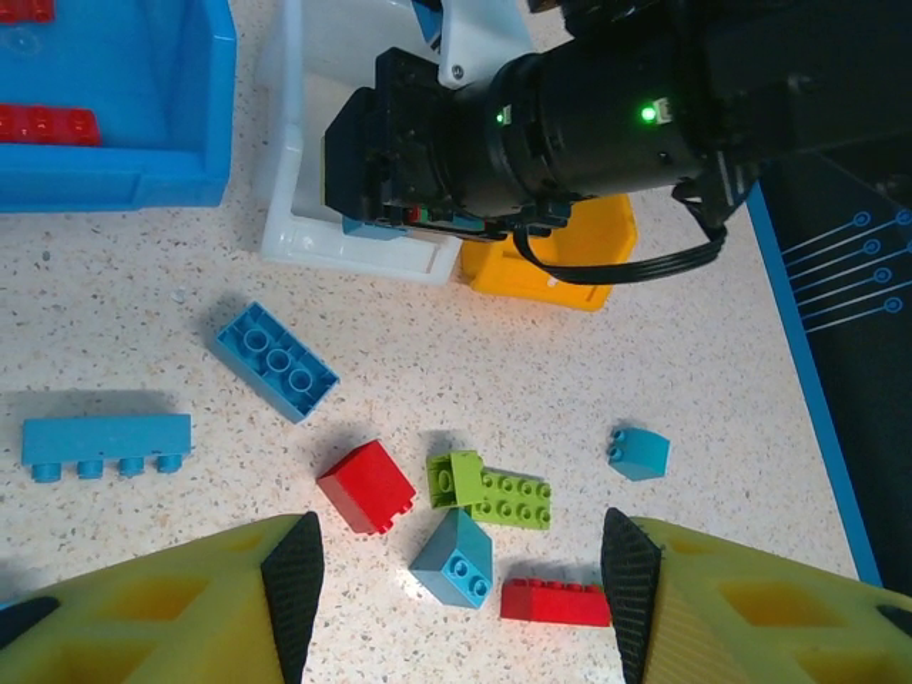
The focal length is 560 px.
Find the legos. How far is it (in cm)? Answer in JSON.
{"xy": [374, 486], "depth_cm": 29.8}
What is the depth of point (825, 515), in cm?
57.6
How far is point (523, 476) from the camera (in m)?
0.39
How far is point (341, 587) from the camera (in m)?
0.30
